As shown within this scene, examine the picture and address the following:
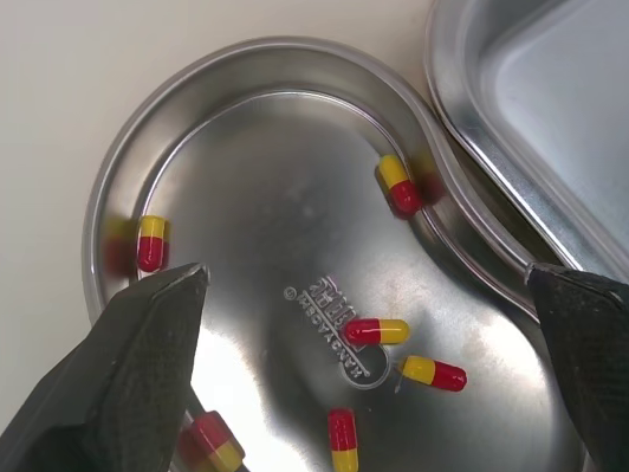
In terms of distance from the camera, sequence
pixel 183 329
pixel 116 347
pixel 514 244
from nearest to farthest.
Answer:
pixel 116 347 < pixel 183 329 < pixel 514 244

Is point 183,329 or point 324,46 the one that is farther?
point 324,46

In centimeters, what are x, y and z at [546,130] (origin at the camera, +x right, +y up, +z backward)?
(7.9, 3.6, -15.4)

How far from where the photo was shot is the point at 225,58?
150mm

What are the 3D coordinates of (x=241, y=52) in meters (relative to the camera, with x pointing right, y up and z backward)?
(-0.023, 0.059, -0.151)

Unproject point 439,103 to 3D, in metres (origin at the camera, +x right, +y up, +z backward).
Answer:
(0.038, 0.040, -0.137)

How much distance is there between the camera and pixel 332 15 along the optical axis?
0.539 ft

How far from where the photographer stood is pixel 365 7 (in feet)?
0.537

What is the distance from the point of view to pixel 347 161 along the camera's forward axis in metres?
0.155

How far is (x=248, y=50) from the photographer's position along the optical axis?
151 millimetres

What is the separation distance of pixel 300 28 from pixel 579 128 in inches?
4.04

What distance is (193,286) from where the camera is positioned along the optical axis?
9.4cm

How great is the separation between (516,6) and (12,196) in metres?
0.185

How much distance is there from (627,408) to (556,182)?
0.318ft

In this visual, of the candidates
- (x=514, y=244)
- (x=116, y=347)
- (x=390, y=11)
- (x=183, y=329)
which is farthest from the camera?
(x=390, y=11)

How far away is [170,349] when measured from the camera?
0.260 ft

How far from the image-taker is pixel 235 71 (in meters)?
0.154

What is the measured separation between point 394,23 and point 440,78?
3.6 cm

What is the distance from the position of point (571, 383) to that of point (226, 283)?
0.334 ft

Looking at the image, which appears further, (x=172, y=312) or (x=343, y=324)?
(x=343, y=324)

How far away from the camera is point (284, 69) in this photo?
0.511ft

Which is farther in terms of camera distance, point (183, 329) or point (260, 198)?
point (260, 198)

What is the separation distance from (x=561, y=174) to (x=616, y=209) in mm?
21
